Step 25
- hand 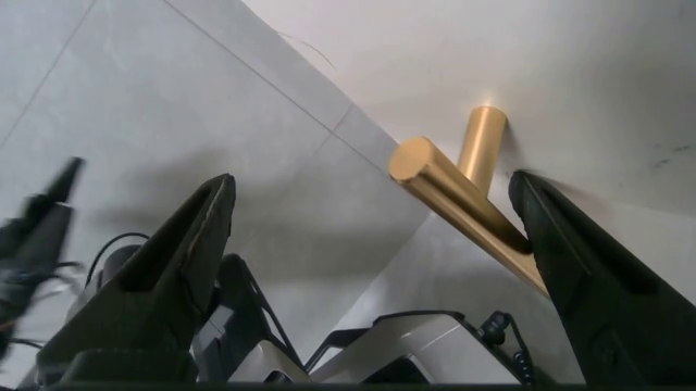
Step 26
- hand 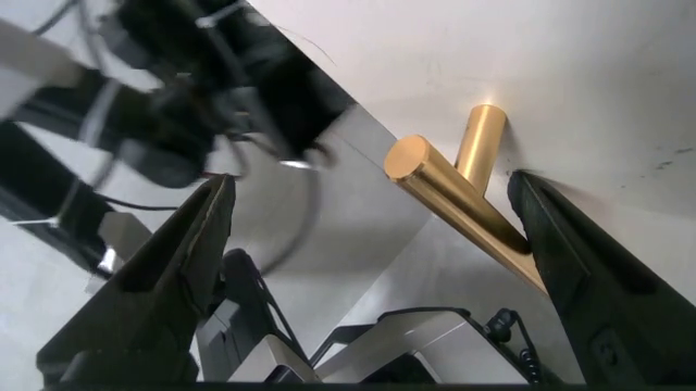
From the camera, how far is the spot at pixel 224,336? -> approx. 23.2 inches
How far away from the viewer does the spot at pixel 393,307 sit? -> approx. 36.0 inches
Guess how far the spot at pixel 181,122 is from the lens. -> approx. 12.3 inches
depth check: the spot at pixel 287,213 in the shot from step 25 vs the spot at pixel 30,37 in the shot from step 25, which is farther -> the spot at pixel 287,213 in the shot from step 25
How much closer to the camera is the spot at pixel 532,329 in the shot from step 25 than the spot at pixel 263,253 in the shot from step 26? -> 4.3 inches
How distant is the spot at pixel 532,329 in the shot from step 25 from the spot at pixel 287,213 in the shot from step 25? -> approx. 20.7 inches
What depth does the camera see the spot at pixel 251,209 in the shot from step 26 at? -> approx. 27.7 inches
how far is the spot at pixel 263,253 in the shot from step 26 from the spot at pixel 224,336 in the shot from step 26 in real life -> approx. 8.7 inches
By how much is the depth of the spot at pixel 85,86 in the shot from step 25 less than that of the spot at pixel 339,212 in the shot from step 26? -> 12.0 inches
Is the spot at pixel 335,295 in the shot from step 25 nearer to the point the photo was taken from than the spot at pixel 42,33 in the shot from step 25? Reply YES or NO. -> NO
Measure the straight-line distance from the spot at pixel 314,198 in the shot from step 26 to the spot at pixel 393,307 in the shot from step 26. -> approx. 15.0 inches
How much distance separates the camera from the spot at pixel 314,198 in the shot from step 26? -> approx. 29.3 inches
